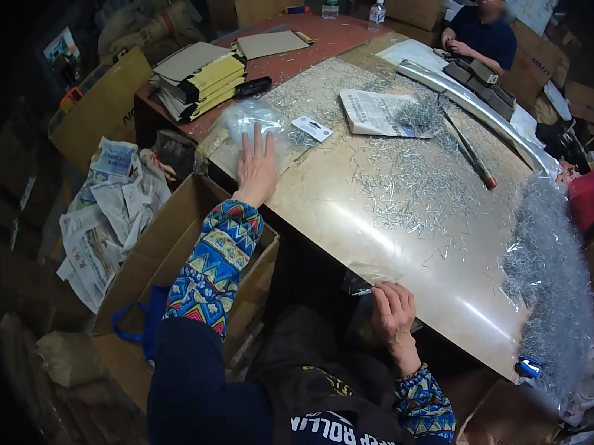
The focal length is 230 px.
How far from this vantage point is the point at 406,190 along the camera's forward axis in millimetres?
462

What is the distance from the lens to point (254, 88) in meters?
0.60

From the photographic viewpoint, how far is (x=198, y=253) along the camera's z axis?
1.084 ft

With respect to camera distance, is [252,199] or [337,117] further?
[337,117]

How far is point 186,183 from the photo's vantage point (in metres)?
0.55

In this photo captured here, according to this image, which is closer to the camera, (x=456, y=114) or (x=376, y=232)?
(x=376, y=232)

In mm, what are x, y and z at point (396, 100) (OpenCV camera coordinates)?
(291, -375, 574)

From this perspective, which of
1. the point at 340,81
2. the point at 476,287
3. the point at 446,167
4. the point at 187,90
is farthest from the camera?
the point at 340,81

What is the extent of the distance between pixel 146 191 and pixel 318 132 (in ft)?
2.09

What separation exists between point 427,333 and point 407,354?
0.06 metres

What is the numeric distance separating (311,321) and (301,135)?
18.26 inches

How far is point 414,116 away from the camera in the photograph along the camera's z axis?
50.1 cm

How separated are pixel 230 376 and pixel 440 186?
1.01 meters

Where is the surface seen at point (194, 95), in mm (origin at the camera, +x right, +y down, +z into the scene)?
(-314, -375, 556)

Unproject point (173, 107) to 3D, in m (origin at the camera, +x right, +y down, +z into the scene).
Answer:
(-0.407, -0.368, 0.590)

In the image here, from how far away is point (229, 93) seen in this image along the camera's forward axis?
589 mm

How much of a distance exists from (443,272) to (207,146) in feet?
2.00

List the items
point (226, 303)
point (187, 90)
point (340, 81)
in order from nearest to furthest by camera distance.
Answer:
point (226, 303)
point (187, 90)
point (340, 81)

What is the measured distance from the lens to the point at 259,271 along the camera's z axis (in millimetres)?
485

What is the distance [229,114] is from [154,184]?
38.8 cm

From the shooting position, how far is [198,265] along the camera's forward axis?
316 millimetres

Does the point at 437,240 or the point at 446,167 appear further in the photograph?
the point at 446,167

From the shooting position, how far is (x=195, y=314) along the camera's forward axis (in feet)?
0.84
